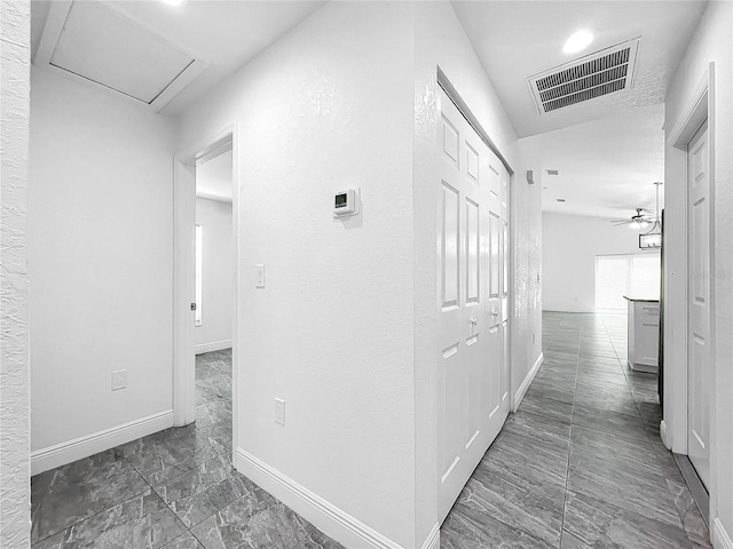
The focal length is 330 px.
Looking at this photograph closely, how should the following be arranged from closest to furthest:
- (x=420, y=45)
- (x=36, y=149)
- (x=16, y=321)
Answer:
(x=16, y=321)
(x=420, y=45)
(x=36, y=149)

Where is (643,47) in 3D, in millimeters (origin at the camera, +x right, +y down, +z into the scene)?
(1547, -1271, 1826)

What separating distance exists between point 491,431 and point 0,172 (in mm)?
2588

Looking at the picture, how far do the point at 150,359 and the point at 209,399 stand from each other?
2.92 ft

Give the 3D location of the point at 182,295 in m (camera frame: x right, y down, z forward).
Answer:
(-1.47, 0.17, 2.60)

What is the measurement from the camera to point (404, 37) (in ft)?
4.11

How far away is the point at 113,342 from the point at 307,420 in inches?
66.3

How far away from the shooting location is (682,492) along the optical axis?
1.77m

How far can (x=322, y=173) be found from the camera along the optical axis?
5.05 feet

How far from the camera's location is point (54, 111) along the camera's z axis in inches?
81.3

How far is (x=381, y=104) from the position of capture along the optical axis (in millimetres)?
1322

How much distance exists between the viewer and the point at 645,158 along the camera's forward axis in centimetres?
453

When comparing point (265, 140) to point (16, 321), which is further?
point (265, 140)

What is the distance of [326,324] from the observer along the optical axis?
151cm

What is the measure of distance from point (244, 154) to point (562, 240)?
36.0 feet

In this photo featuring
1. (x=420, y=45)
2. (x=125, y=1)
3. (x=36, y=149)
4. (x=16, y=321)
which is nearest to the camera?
(x=16, y=321)

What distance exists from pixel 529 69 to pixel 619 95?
84 cm

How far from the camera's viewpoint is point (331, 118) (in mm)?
1507

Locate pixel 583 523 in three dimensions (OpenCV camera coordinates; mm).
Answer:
(1034, 1187, 1557)

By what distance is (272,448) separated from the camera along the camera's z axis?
5.81ft

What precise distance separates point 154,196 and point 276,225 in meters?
1.40

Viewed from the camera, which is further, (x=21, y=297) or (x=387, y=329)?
(x=387, y=329)
